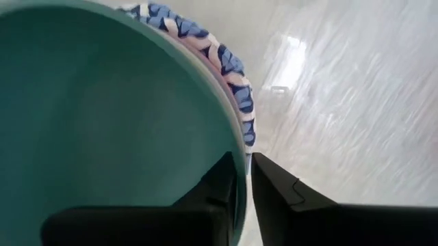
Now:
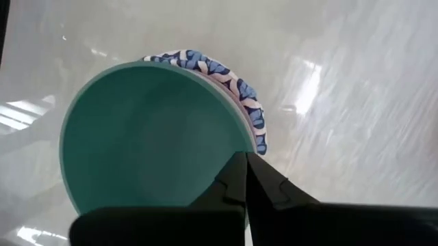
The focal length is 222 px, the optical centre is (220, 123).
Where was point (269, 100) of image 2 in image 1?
[259, 76]
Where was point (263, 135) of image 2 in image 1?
[251, 121]
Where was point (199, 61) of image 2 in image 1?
[166, 19]
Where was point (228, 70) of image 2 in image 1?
[205, 33]
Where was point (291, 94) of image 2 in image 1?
[285, 71]
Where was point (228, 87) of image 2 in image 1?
[206, 56]
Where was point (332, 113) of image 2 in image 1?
[333, 94]
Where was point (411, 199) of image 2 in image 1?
[414, 192]
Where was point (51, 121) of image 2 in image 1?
out of view
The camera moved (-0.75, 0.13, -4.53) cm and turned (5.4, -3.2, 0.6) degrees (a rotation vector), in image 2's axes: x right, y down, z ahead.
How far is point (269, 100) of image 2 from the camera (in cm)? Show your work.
Same point in image 1: (259, 76)
Lens distortion: small
Corrected for the turn = (259, 76) rotated by (-5.4, 3.2, -0.6) degrees = (271, 97)
Parallax in y = 97 - 100 = -3 px, too small to triangulate
Depth by eye ≈ 26.2 cm
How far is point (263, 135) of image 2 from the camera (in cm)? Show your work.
Same point in image 1: (251, 121)
Lens distortion: small
Corrected for the turn = (251, 121) rotated by (-5.4, 3.2, -0.6) degrees = (264, 142)
Parallax in y = 142 - 135 = 7 px, too small to triangulate
Depth by eye ≈ 20.0 cm
